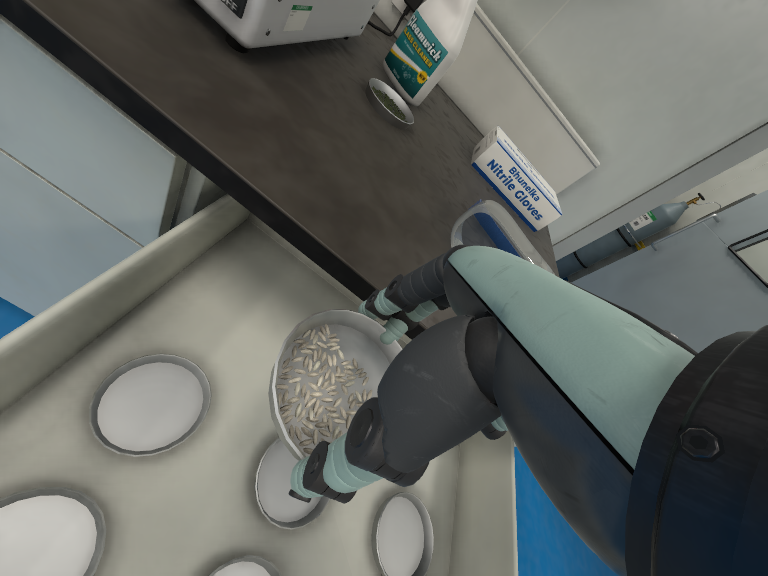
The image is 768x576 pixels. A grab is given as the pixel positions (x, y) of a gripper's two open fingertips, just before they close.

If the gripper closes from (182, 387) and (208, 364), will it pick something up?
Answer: Yes

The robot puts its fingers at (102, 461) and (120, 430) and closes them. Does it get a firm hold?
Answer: Yes

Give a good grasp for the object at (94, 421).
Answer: [[128, 474], [133, 430]]

